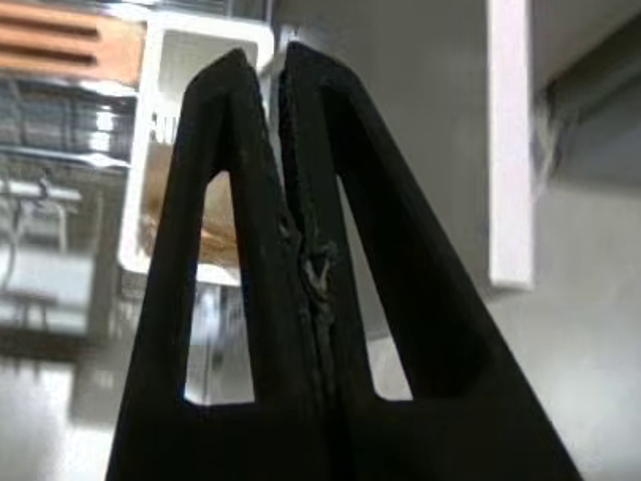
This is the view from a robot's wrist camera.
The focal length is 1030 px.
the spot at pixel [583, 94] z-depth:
118.8 centimetres
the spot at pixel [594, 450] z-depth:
121.3 centimetres
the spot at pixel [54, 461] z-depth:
108.0 centimetres
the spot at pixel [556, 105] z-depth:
122.9 centimetres
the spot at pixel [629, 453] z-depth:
121.6 centimetres
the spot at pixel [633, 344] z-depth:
122.6 centimetres
